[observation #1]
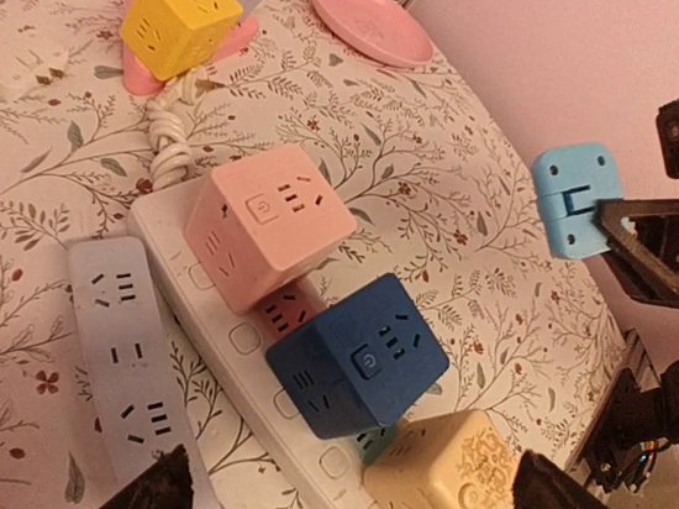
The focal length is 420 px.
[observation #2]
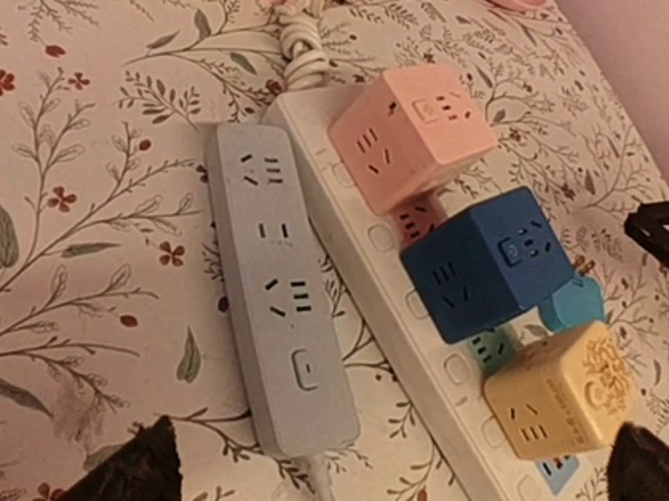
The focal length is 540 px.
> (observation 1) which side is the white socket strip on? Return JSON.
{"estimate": "left"}
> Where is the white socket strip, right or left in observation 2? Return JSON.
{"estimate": "right"}
